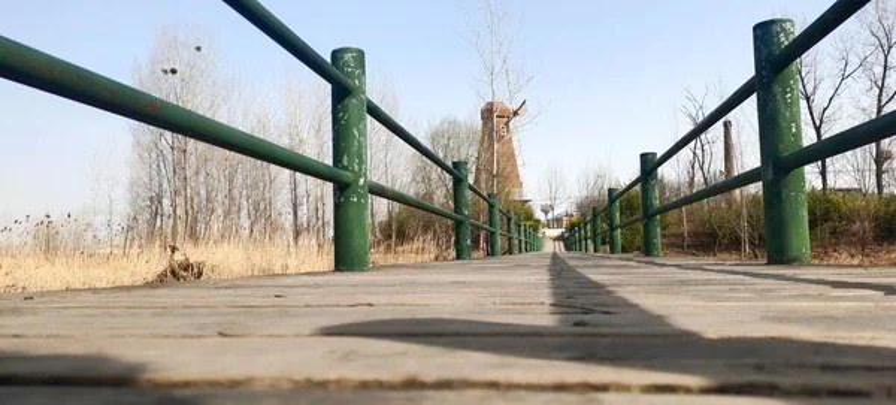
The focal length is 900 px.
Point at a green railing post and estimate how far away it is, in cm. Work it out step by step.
Position in the image: (777, 145)
Edges: (771, 20), (789, 262)
Span in pixels = sqrt((789 - 771)^2 + (262 - 20)^2) = 243 px
True span ≈ 106.5 cm
Depth = focal length * true span / span in pixels = 900 * 106.5 / 243 = 394.4 cm
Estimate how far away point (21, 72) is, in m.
2.310
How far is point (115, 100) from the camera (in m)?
2.540
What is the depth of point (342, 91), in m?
4.077
